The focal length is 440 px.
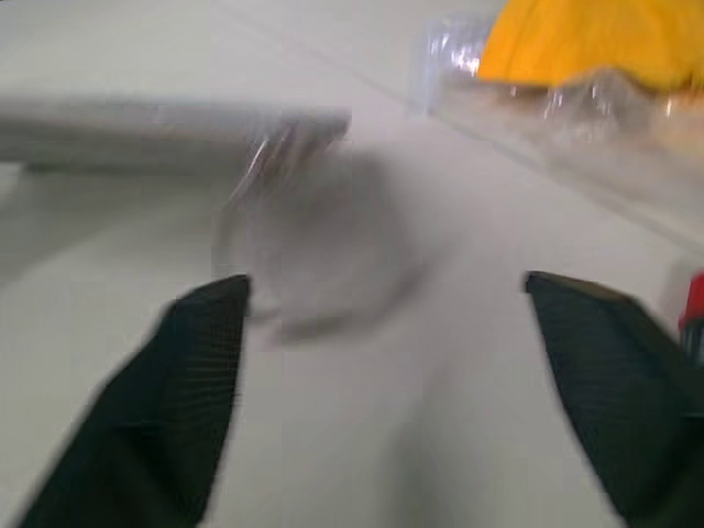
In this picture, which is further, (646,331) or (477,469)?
(477,469)

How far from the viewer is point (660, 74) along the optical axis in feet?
0.781

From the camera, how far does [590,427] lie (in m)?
0.074

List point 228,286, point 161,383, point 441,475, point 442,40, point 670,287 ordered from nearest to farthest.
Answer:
point 161,383, point 228,286, point 441,475, point 670,287, point 442,40

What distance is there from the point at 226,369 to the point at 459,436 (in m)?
0.086

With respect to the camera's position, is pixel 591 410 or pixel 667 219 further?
pixel 667 219

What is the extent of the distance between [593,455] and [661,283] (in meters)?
0.149

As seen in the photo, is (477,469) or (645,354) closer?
(645,354)

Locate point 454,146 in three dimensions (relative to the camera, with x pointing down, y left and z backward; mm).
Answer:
(-71, -66, -265)

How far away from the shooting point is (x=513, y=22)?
286mm

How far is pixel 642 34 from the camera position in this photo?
251 millimetres

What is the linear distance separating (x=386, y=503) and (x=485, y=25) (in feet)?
1.010

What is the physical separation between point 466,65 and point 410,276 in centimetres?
19.4

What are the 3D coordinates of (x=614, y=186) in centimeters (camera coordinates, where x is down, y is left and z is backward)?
(-4.2, -14.3, -23.2)

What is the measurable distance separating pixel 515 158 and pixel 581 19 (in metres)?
0.104

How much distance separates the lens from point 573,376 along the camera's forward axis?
80 mm

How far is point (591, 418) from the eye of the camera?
0.244 feet

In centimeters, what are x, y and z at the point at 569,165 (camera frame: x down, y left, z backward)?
(-5.6, -12.6, -24.6)

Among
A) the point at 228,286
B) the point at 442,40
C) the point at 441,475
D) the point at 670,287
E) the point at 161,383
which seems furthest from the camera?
the point at 442,40

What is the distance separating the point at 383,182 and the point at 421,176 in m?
0.023

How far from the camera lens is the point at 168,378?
2.42 inches

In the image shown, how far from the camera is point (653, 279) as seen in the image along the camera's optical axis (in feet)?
0.615

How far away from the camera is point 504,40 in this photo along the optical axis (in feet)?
0.933
